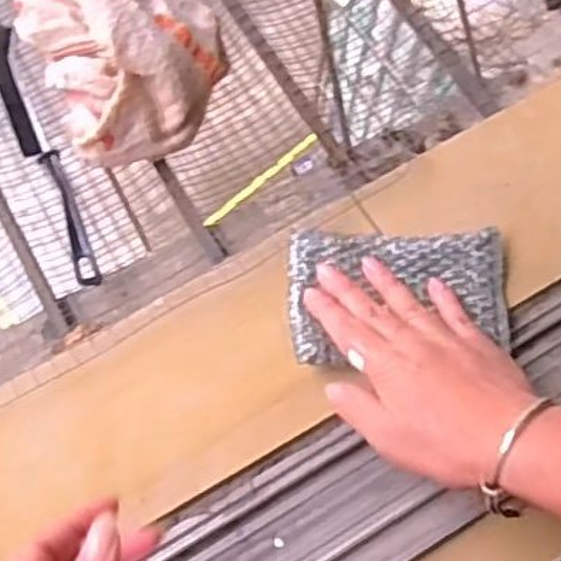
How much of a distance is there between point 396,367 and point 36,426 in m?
0.209

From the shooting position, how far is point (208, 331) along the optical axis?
1.610ft

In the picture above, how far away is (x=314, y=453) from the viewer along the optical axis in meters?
0.477

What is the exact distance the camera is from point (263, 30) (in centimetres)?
59.5

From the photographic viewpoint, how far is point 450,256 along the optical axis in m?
0.504

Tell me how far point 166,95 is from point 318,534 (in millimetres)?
288

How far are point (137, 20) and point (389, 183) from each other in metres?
0.195

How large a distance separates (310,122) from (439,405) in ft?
0.791

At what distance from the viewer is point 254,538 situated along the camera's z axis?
46.3 cm

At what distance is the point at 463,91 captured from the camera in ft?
1.915

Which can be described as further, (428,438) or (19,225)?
(19,225)

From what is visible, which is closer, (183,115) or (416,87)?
(183,115)

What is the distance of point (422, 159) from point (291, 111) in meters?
0.102

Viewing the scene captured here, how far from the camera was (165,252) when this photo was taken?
0.534 m

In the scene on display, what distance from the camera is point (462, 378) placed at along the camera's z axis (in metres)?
0.420

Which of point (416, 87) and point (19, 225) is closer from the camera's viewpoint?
point (19, 225)

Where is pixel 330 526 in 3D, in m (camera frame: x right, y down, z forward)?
(0.027, 0.138, 0.464)

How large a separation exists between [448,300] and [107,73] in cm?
26.0

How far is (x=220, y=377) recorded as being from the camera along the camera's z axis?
19.11 inches

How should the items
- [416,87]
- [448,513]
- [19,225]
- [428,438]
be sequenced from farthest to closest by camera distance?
[416,87] > [19,225] > [448,513] > [428,438]

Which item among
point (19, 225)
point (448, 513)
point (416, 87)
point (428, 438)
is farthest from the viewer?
point (416, 87)

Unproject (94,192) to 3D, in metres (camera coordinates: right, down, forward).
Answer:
(-0.128, -0.060, 0.546)

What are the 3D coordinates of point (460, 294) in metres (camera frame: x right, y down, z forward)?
(0.108, 0.008, 0.499)
